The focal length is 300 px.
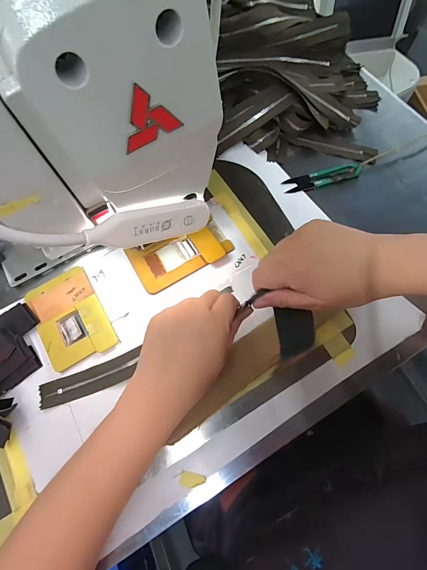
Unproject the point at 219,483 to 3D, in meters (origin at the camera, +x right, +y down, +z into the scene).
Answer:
(0.006, 0.188, 0.287)

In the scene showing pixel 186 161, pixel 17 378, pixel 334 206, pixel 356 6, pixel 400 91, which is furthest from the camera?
pixel 400 91

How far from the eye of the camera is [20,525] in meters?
0.229

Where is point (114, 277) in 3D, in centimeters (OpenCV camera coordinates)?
(-11.8, -0.8, 36.4)

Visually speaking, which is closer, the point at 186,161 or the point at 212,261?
the point at 186,161

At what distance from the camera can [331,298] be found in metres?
0.248

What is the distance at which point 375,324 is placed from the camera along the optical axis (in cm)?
32.7

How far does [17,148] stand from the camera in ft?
0.520

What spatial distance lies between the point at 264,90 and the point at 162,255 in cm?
25.6

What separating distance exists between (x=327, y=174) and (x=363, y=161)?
0.056 metres

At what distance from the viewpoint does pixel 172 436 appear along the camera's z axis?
282 mm

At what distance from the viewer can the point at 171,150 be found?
0.662 feet

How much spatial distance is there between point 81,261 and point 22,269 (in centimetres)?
6.6

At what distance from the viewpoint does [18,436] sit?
0.305 meters

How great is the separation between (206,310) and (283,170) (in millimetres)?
251

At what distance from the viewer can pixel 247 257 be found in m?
0.364

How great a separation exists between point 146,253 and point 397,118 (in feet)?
1.334

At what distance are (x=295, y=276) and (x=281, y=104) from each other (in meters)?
0.279

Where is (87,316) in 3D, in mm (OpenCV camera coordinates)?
(-140, 35, 338)

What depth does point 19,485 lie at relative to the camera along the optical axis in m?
0.287

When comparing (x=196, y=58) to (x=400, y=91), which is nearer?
(x=196, y=58)

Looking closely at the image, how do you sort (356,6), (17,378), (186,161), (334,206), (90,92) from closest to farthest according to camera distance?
(90,92), (186,161), (17,378), (334,206), (356,6)

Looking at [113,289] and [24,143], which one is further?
[113,289]
